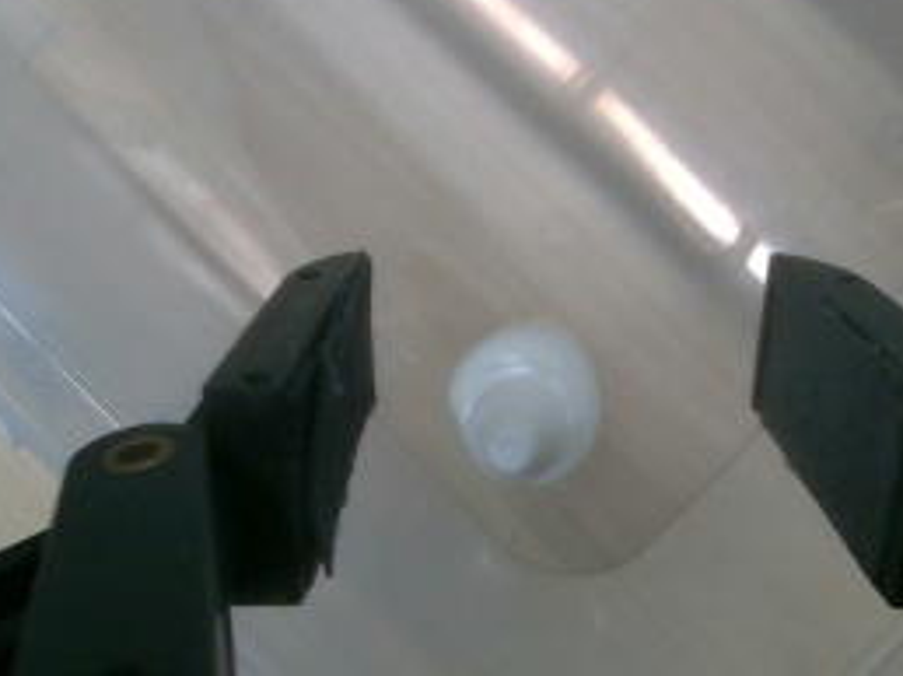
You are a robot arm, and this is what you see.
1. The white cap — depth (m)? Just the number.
0.195
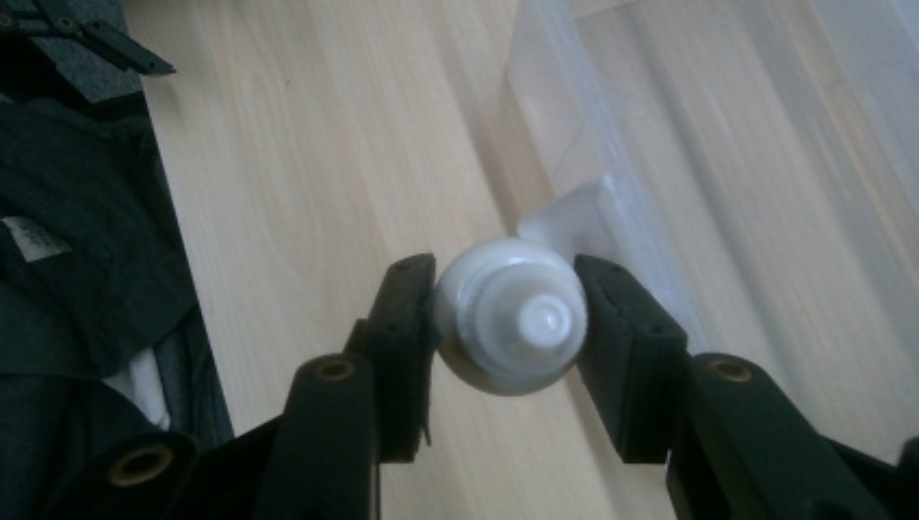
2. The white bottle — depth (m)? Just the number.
0.079
